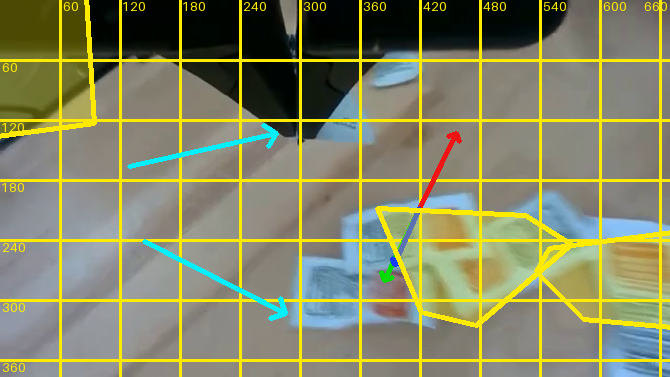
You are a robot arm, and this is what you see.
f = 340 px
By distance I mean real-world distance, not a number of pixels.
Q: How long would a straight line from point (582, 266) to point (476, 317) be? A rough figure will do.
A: About 5 cm, straight-line.
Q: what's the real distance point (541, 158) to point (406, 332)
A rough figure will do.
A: Somewhere around 10 cm.
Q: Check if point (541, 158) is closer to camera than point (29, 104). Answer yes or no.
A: yes
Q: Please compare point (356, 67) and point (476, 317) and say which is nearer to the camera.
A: Should be point (356, 67).
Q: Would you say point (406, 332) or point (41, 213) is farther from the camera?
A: That would be point (41, 213).
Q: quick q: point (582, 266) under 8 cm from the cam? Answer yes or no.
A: no
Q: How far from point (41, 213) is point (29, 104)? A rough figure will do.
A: Close to 12 cm.
